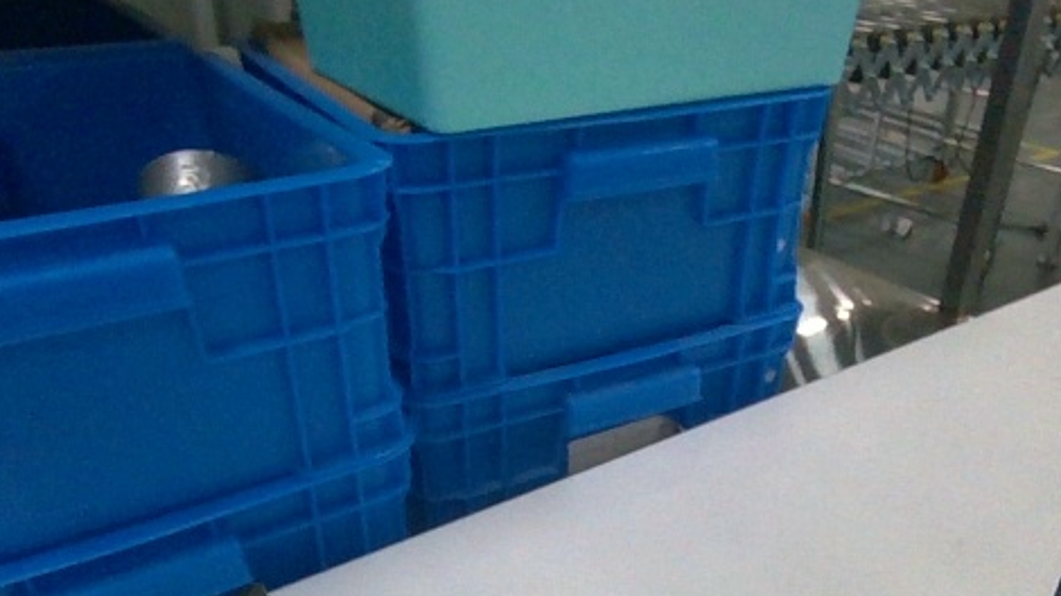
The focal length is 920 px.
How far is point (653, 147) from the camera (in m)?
0.544
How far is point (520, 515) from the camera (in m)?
0.539
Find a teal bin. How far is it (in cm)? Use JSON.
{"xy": [470, 19], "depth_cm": 45.6}
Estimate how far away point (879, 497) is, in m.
0.562
